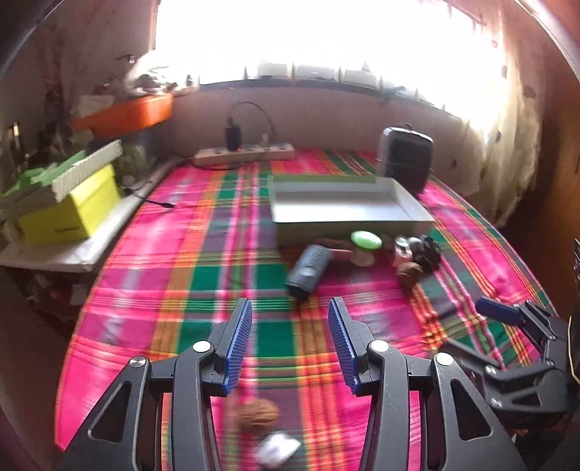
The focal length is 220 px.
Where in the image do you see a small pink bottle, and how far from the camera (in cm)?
[402, 251], 26.1 cm

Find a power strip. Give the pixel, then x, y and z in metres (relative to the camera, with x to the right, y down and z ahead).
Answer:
(244, 154), at (-0.113, -0.231, 0.520)

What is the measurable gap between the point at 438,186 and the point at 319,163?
0.340 meters

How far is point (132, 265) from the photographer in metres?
0.248

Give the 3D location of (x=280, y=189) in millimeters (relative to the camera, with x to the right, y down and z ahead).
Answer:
(-16, -101, 388)

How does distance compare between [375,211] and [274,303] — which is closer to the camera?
[274,303]

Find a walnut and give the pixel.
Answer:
(409,273)

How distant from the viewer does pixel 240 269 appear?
0.835ft

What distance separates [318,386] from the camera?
15.6 centimetres

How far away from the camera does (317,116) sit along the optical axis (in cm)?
58.7

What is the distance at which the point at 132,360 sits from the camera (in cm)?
6.1

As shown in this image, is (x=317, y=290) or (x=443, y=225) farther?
(x=443, y=225)

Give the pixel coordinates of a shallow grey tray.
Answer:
(347, 217)

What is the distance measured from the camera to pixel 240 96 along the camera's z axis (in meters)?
0.530

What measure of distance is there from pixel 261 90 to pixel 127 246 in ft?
1.774

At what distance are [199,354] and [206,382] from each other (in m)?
0.011

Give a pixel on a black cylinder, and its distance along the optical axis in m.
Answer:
(308,270), 0.226 m

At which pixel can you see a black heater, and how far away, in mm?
(405,159), 378 mm

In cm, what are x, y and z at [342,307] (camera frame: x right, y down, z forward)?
(2.6, 3.0, 10.5)

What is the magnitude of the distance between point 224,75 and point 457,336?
0.777 m

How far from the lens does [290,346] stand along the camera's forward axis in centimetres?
18.5

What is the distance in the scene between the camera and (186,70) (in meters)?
0.461

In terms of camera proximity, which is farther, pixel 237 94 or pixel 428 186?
pixel 237 94
